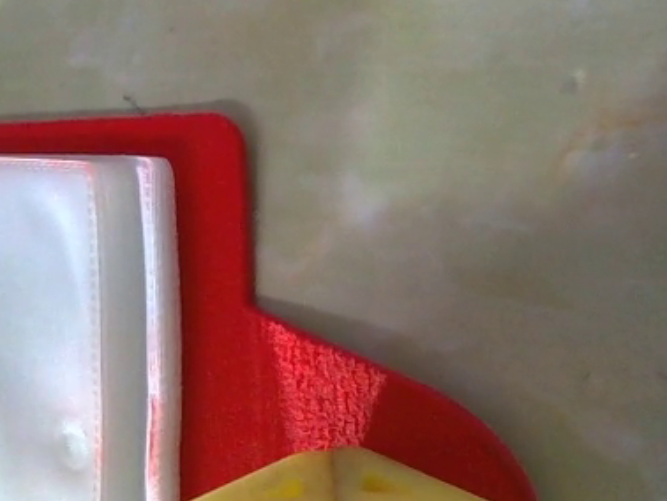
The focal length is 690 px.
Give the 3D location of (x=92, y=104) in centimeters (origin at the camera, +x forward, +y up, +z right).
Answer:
(12.1, 2.6, -4.3)

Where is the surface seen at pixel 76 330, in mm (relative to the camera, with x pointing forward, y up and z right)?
(115, -13, -43)

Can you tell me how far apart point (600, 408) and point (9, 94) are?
118mm

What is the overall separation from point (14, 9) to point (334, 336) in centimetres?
9.0

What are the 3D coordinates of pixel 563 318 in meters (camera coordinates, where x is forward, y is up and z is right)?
(0.084, -0.008, 0.028)

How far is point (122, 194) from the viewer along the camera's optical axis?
4.29 inches

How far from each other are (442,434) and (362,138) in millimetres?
41

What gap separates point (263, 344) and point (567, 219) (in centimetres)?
4.8

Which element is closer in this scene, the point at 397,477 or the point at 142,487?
the point at 397,477

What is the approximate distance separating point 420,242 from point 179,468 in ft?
0.19

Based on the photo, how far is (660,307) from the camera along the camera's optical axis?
79 mm

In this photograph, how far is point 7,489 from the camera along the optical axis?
0.13 metres

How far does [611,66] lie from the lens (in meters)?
0.08

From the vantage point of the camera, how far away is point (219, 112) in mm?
107

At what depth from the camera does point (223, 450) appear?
0.362ft

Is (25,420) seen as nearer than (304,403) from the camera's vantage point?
No

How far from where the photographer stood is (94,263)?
0.11 metres

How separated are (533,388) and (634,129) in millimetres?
34

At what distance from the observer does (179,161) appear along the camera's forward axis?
0.11 metres

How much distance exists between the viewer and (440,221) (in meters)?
0.09

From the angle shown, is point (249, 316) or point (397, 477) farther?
point (249, 316)
